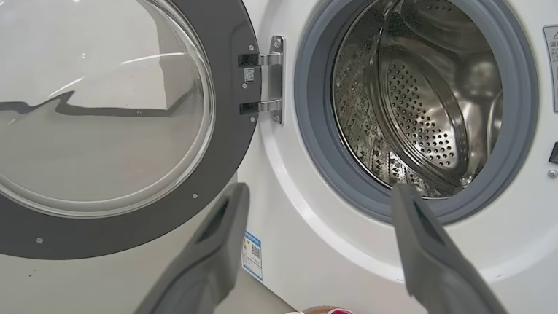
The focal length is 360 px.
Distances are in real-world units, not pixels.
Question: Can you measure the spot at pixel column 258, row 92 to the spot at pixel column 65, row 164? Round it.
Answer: Approx. 0.27 metres.

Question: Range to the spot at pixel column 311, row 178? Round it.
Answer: Approx. 0.59 metres.

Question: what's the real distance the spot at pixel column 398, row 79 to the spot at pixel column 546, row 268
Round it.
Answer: Approx. 0.48 metres.

